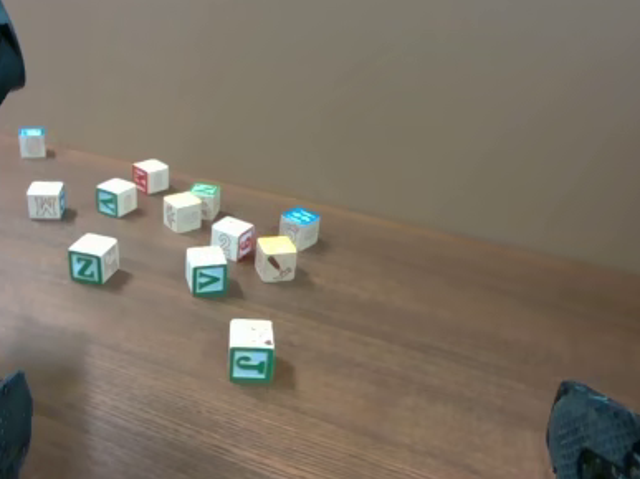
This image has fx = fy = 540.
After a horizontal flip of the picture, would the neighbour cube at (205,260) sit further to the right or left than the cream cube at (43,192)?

left

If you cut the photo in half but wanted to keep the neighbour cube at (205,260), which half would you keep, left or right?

left

